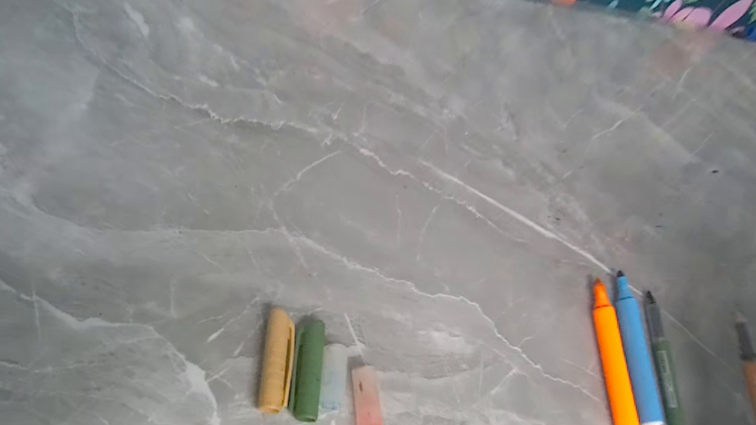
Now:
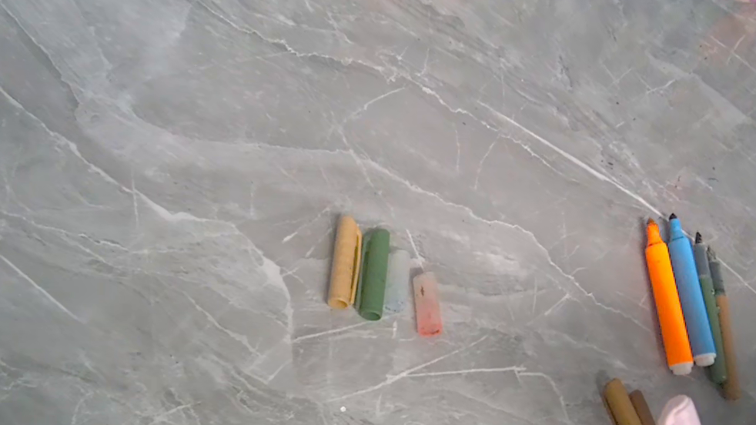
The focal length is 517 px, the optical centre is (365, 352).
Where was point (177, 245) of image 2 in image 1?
[86, 358]
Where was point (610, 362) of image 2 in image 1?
out of view
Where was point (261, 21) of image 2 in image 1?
[180, 83]
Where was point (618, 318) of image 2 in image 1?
[567, 389]
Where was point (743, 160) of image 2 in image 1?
[689, 203]
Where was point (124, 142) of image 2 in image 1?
[22, 241]
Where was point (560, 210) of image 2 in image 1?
[506, 275]
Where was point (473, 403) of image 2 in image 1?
out of view
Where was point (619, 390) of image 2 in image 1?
out of view
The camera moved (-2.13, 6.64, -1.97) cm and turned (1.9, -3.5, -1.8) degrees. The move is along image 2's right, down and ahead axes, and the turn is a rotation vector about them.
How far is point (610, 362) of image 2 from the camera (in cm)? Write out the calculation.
In image 1: out of view, so can't triangulate
Depth by eye ≈ 37.2 cm
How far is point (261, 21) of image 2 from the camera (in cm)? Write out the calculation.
In image 1: (180, 83)
Lens distortion: small, but non-square pixels can throw off triangulation
Depth by eye ≈ 37.6 cm
